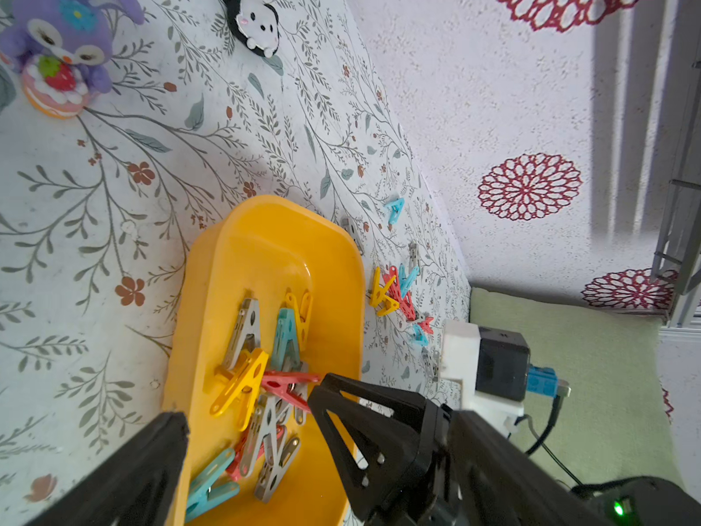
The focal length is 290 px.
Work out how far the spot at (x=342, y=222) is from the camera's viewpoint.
38.1 cm from the camera.
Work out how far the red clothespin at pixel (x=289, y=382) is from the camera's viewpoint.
25.6 cm from the camera.
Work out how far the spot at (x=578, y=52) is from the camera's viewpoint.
43.9 cm from the camera.
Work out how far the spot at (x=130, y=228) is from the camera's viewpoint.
18.5 cm from the camera.
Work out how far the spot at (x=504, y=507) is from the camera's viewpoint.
8.1 cm from the camera.
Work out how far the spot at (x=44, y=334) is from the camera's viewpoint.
14.7 cm from the camera.
